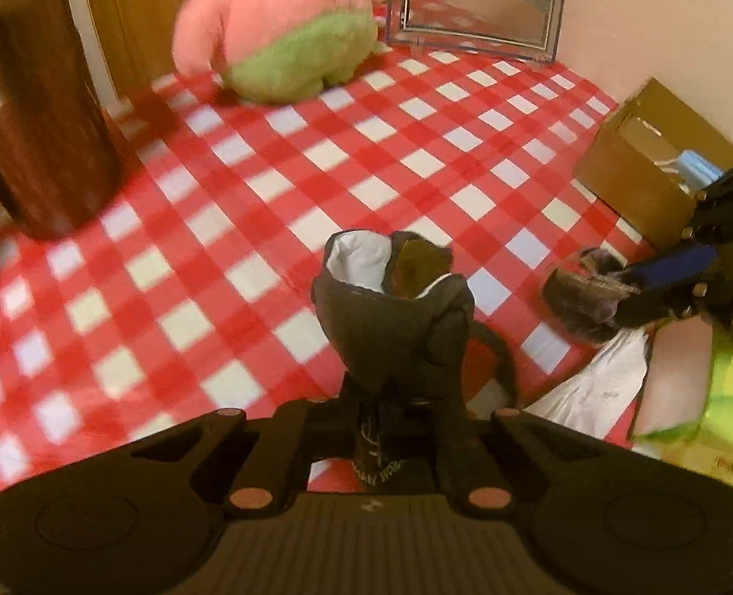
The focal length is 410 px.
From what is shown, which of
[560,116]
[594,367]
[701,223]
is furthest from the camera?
[560,116]

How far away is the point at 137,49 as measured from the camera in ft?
1.011

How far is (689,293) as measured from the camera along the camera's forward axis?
14.1 centimetres

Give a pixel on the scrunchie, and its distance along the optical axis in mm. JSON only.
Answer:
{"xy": [584, 298], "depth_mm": 179}

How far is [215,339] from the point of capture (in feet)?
0.767

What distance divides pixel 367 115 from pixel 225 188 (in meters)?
0.143

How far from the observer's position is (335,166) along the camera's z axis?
0.303m

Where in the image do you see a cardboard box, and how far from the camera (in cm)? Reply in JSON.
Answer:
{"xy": [649, 162], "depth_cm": 24.9}

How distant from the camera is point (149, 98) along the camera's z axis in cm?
33.5

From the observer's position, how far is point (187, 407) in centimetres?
21.2

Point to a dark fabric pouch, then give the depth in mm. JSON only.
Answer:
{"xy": [398, 320], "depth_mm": 134}

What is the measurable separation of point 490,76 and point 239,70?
0.896 ft

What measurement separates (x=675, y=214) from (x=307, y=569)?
350 millimetres

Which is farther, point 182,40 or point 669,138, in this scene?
point 669,138

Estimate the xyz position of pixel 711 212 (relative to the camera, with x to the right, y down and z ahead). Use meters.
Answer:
(0.177, -0.042, 0.149)

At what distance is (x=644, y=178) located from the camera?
262mm

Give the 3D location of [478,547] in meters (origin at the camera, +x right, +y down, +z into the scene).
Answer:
(0.017, 0.038, 0.051)

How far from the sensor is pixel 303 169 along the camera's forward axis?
29.9cm

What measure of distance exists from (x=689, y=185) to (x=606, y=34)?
0.235 meters

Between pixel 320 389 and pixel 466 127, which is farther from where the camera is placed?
pixel 466 127
